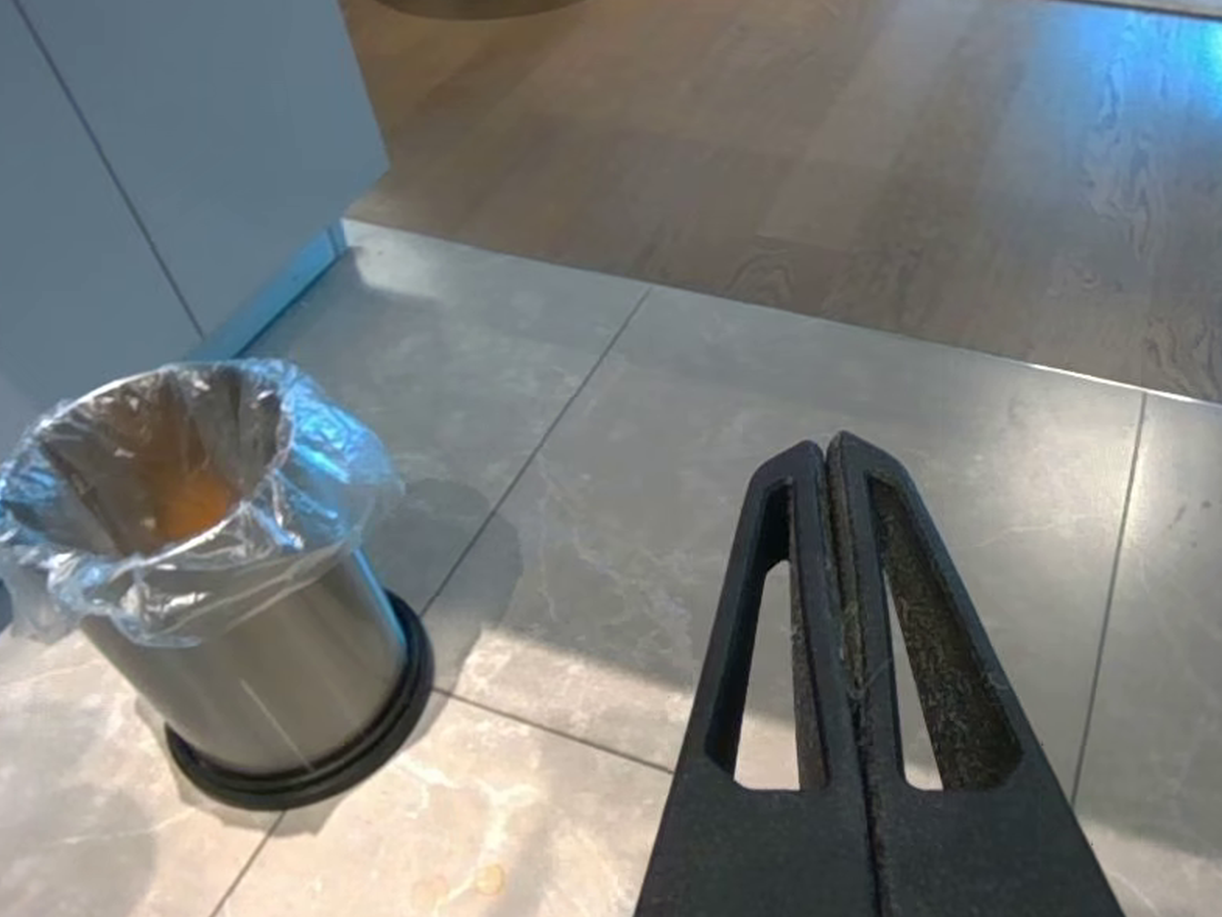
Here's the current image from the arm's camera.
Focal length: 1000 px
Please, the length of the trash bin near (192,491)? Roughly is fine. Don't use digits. Fourteen inches
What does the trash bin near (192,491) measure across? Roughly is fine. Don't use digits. Nine inches
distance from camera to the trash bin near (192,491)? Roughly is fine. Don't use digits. Thirty inches
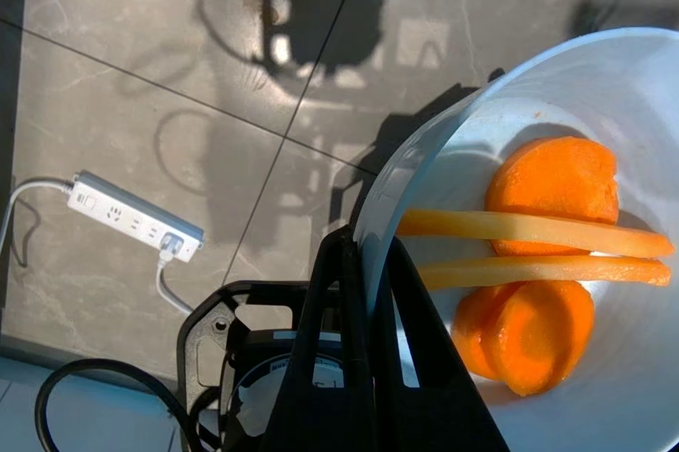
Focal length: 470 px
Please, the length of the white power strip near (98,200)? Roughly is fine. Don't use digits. Eight inches
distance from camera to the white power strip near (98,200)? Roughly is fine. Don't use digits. Twenty-nine inches
